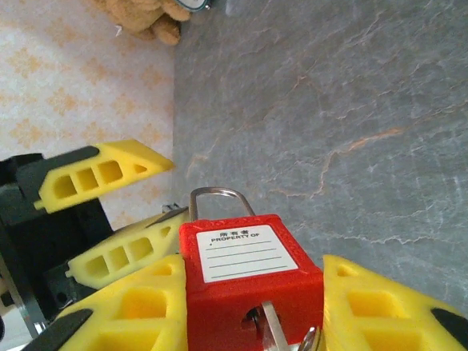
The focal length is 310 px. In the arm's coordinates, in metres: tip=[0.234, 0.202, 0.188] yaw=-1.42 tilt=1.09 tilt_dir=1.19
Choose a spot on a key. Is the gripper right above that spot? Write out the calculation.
Key: pixel (270, 327)
Going straight down, the gripper lands at: (260, 274)
Gap right in the picture ≈ 0.017 m
Gap up in the picture ≈ -0.007 m
Picture right, in the arm's axes = (cos(yaw), sin(yaw)) = (cos(-1.42), sin(-1.42)) = (0.150, -0.989)
Picture up, in the arm's axes = (-sin(yaw), cos(yaw)) = (0.989, 0.150)
Move = gap right · picture right + gap up · picture up = 0.017 · (0.150, -0.989) + (-0.007) · (0.989, 0.150) = (-0.004, -0.018) m
Goal = tip + move = (0.234, 0.202) + (-0.004, -0.018) = (0.230, 0.184) m
Length of the move = √((-0.004)² + (-0.018)²) = 0.018 m
Lined up (within 0.02 m)? 0.018 < 0.02, so yes
